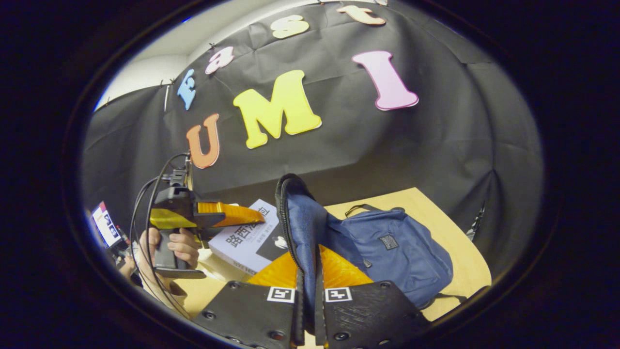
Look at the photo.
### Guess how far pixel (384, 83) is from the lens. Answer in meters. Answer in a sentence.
Relative to the camera, pixel (384, 83) sits at a depth of 0.398 m.

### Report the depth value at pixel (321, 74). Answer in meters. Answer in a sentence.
In this image, the depth of pixel (321, 74) is roughly 0.474 m.

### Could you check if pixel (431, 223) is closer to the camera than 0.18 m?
no

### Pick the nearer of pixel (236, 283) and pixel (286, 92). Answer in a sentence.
For pixel (236, 283) versus pixel (286, 92), closer to the camera is pixel (236, 283).

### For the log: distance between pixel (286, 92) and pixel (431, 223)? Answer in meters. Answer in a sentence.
The actual distance between pixel (286, 92) and pixel (431, 223) is close to 0.737 m.

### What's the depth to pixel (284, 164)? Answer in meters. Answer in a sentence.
Seen from the camera, pixel (284, 164) lies at a depth of 0.617 m.

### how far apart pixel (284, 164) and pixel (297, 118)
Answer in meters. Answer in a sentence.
Pixel (284, 164) and pixel (297, 118) sit about 0.212 m from each other.

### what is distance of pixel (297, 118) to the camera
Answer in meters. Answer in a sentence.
In this image, the depth of pixel (297, 118) is roughly 0.553 m.

